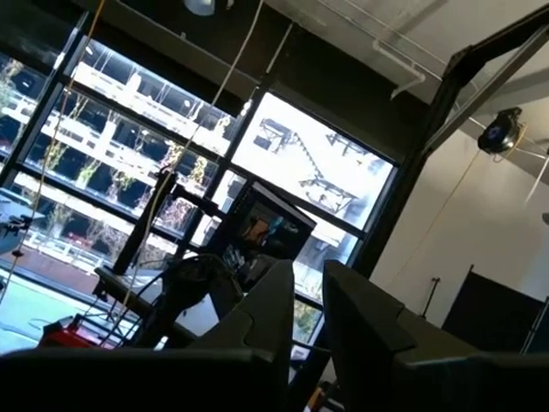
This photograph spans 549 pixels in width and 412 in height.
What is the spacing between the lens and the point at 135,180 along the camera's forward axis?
335.7cm

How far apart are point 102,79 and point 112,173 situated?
2.728ft

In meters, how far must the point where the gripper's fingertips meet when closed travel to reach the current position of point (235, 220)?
0.976

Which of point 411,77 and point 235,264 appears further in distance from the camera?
point 411,77

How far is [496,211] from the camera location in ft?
11.985

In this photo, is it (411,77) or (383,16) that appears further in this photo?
(411,77)

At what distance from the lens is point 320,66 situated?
3541 mm

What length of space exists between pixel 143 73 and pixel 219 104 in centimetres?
71.9

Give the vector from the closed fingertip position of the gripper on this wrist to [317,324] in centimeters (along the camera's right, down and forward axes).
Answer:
(41.3, 115.3, 354.7)

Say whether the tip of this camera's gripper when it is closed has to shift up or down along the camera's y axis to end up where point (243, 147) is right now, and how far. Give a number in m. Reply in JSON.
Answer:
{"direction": "up", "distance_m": 0.576}

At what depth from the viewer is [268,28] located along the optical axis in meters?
3.425

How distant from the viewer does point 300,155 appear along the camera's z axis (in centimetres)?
360.8

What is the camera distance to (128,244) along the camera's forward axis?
1.284 meters

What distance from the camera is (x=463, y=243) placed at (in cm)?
362.1

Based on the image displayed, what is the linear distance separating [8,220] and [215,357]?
2.429 metres

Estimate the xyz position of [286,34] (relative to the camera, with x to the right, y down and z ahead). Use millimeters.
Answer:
(110, -1593, 3457)

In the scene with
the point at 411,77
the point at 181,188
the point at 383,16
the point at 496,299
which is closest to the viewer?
the point at 181,188

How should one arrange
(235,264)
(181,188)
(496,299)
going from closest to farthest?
1. (235,264)
2. (181,188)
3. (496,299)

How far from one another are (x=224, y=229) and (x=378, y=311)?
997mm

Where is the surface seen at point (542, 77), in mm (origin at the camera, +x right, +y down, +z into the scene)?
(2008, -964, 2775)

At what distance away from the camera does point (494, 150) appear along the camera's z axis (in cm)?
301.3

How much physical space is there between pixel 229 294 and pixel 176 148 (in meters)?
3.036

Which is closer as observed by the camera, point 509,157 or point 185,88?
point 185,88

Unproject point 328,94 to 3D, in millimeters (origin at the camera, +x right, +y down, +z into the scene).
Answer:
(519, -1069, 3566)

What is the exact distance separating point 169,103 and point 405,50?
2123mm

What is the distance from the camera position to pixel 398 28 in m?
2.978

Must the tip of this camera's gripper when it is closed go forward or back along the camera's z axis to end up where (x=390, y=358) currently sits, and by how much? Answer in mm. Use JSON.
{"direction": "back", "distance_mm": 50}
